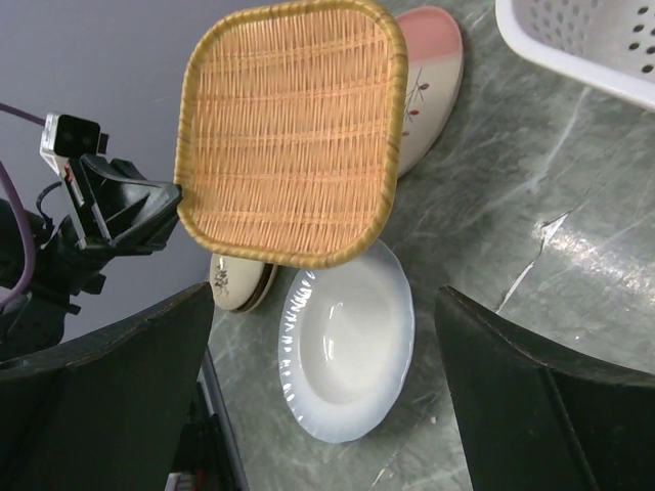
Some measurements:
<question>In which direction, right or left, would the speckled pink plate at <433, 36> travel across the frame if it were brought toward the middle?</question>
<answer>Left.</answer>
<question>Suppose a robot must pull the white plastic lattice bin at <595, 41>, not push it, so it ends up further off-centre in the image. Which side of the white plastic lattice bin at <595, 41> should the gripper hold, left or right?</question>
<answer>Right.</answer>
